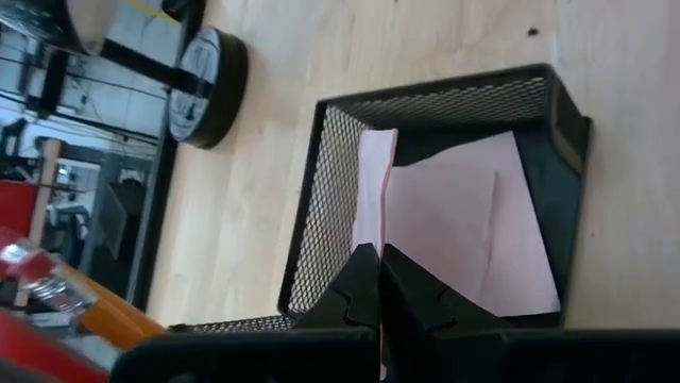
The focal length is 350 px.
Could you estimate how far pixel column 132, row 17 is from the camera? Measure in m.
I'd say 3.453 m.
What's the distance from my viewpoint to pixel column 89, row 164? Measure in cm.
Estimated at 217.0 cm.
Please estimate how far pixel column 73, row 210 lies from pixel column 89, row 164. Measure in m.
About 0.320 m, straight-line.
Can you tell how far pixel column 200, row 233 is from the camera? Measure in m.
The depth is 0.350 m.
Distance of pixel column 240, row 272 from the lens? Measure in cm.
About 28.2 cm.
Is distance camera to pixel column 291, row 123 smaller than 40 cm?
yes
